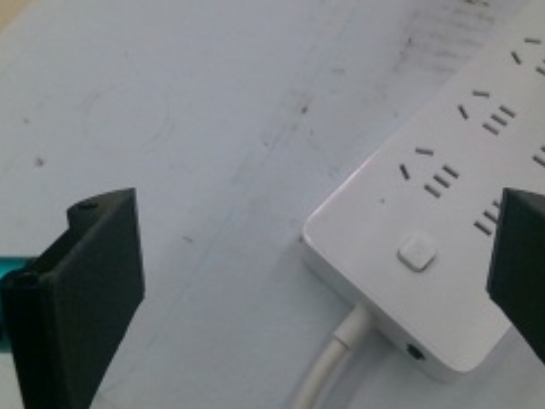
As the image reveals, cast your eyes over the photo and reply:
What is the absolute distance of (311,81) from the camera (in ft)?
0.897

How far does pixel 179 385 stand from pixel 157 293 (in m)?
0.043

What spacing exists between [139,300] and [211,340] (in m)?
0.112

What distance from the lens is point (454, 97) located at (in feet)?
0.737

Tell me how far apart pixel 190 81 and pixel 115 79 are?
0.156 ft

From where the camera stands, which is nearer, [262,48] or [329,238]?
[329,238]

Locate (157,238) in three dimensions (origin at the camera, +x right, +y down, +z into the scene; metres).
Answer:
(-0.057, 0.017, 0.240)

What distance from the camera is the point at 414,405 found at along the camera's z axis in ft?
0.637

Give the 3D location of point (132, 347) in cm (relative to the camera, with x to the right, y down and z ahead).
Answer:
(-6.3, 6.4, 21.6)

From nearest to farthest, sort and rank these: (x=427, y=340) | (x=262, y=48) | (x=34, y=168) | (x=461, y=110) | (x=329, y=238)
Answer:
1. (x=427, y=340)
2. (x=329, y=238)
3. (x=461, y=110)
4. (x=34, y=168)
5. (x=262, y=48)

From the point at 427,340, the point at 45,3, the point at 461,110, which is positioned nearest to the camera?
the point at 427,340

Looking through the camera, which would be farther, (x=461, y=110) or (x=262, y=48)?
(x=262, y=48)

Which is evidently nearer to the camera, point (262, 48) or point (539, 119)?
point (539, 119)

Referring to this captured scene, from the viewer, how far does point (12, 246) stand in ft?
0.805

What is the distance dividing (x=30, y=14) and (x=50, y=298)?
31.8 cm

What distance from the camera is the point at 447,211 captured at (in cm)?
19.9

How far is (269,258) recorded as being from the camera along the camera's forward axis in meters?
0.229

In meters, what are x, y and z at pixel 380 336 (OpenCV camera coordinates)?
(0.047, 0.057, 0.208)

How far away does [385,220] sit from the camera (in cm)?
20.0

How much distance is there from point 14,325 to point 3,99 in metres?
0.267

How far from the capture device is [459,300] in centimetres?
18.3

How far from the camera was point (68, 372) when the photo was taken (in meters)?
0.073

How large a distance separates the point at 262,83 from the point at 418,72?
87 mm
